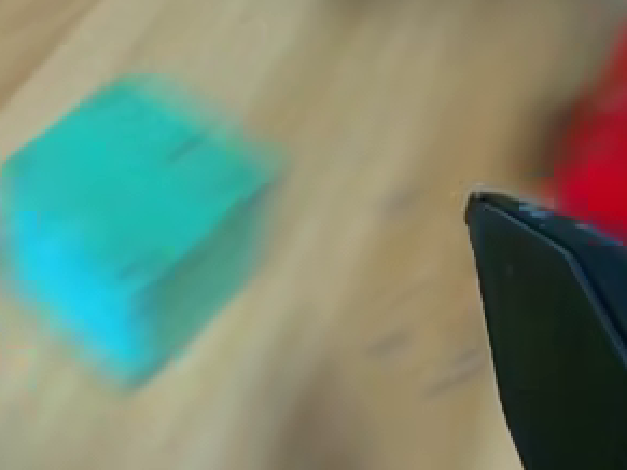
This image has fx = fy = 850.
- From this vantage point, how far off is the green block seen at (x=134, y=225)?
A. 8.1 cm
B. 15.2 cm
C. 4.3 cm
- B.
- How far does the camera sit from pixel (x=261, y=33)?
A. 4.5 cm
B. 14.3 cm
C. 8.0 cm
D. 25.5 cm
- D.
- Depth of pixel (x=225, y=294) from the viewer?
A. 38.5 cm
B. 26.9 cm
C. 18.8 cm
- C.
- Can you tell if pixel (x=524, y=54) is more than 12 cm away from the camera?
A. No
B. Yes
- B.
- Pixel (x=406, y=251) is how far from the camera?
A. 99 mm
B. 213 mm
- B.
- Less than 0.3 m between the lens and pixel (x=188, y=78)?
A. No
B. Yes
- B.
